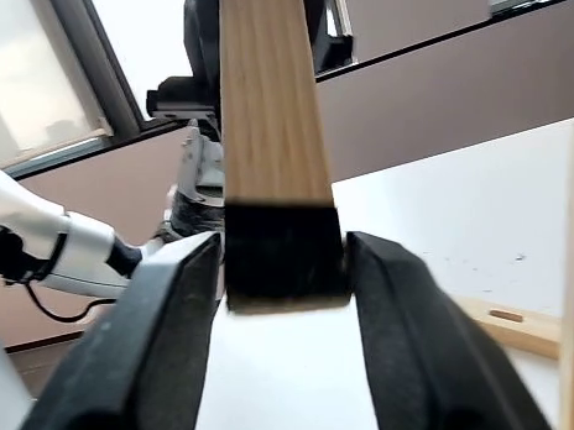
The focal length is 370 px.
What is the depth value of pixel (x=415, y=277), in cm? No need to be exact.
approximately 7 centimetres
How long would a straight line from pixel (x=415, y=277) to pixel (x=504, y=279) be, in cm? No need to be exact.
approximately 42 centimetres
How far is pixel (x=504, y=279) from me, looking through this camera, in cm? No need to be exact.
approximately 42 centimetres
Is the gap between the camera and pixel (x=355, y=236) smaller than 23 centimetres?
yes
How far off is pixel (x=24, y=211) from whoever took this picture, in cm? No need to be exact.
approximately 30 centimetres
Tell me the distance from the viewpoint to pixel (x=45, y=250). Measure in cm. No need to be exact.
approximately 32 centimetres
